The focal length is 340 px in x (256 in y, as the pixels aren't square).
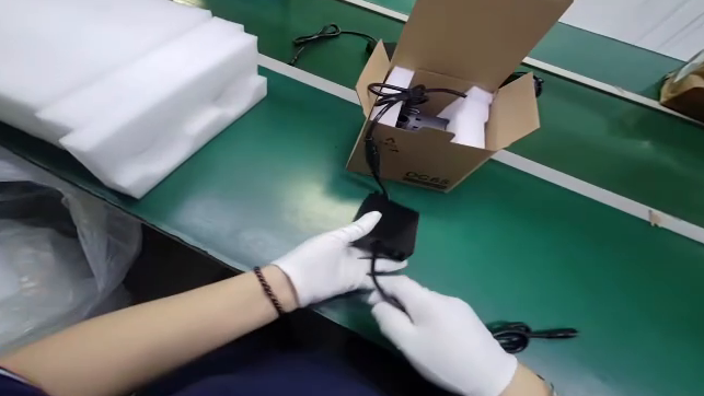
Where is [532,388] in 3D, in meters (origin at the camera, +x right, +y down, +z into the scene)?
(0.129, 0.178, 0.280)

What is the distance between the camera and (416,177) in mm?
482

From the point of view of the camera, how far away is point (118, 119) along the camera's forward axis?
1.069 feet

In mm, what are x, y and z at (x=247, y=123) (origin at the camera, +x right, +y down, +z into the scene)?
(-191, -180, 598)

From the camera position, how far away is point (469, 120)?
0.41 metres

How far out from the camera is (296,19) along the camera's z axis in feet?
2.98

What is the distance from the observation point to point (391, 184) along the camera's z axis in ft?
1.66

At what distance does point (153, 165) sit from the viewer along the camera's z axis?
15.68 inches

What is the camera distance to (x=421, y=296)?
0.32 meters

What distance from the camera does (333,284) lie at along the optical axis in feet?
1.15

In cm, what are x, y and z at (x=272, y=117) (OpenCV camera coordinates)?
(-14.6, -19.7, 60.1)

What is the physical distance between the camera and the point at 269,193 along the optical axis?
0.61 meters
